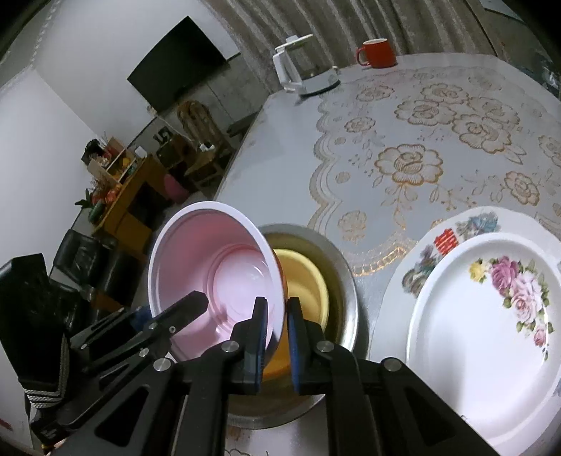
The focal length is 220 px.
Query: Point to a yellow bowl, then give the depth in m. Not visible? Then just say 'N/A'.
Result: (302, 281), 0.19 metres
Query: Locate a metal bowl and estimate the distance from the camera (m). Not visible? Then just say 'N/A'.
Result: (340, 270), 0.15 metres
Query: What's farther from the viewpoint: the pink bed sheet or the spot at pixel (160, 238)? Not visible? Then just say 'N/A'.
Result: N/A
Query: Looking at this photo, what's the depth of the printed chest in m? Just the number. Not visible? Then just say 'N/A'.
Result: N/A
